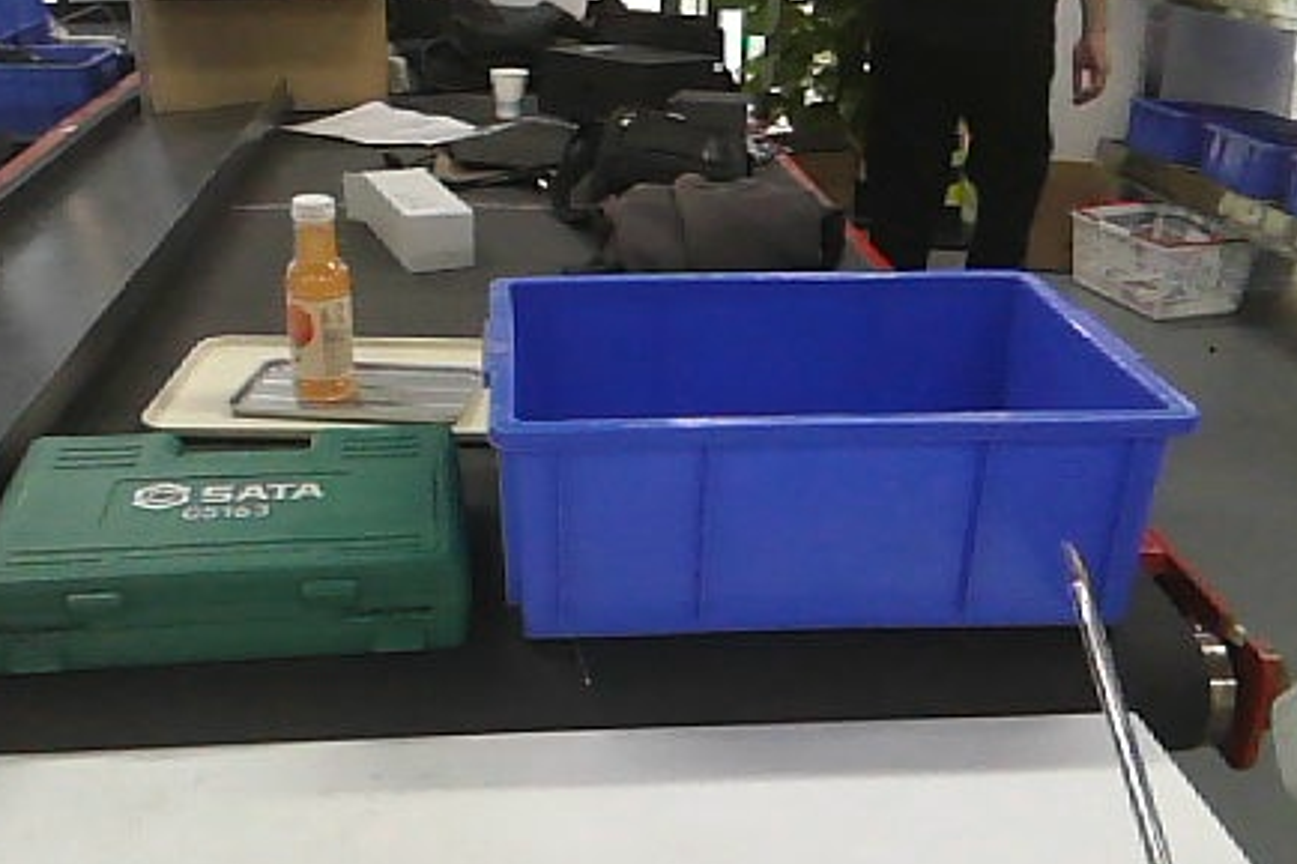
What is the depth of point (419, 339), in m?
1.621
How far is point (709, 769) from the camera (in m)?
0.988
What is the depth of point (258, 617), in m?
1.002
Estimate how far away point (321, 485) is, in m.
1.128
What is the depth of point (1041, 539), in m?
1.026
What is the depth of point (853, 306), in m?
1.274
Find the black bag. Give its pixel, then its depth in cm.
(697, 133), 221.7 cm
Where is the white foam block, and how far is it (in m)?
(419, 216), 1.883 m
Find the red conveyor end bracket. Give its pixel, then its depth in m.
(1253, 665), 1.062 m
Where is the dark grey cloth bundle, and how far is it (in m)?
(703, 219), 1.706 m
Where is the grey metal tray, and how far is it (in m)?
(431, 393), 1.489 m
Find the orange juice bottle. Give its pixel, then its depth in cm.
(321, 309), 141.0 cm
